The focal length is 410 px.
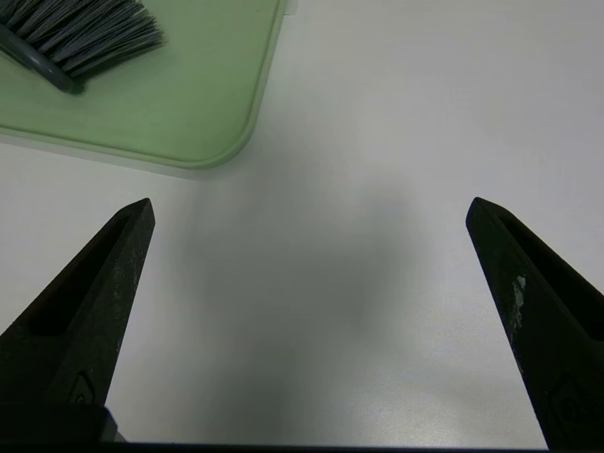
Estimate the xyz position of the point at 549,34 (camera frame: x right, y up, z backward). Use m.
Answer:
(0.134, 0.104, -0.230)

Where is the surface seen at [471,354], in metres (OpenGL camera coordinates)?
(0.082, -0.062, -0.203)

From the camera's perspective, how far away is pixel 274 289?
21.6 cm

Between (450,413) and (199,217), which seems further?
(199,217)

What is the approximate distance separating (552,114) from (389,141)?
84mm

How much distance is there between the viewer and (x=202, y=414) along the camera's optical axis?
20.7cm

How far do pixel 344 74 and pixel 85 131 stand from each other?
0.160 metres

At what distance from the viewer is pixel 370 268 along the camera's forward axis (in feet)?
0.703

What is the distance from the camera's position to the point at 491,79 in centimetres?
22.8

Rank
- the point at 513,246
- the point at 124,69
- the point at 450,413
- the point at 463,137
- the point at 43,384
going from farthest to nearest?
the point at 124,69 > the point at 463,137 > the point at 450,413 > the point at 513,246 > the point at 43,384

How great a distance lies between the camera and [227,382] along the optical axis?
0.209 m

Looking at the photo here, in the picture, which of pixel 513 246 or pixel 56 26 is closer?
pixel 513 246

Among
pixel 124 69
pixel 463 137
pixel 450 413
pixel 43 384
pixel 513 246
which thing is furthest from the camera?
pixel 124 69

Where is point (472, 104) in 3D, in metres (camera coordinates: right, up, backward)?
(0.091, 0.066, -0.226)

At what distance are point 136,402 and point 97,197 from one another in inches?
4.67

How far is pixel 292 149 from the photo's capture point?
230mm

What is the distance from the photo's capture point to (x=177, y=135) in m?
0.236

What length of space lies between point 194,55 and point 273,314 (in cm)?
16.2

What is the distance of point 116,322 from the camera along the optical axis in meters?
0.086

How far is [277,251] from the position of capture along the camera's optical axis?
0.220 m

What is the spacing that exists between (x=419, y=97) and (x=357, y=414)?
6.69 inches

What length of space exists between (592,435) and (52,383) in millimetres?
86
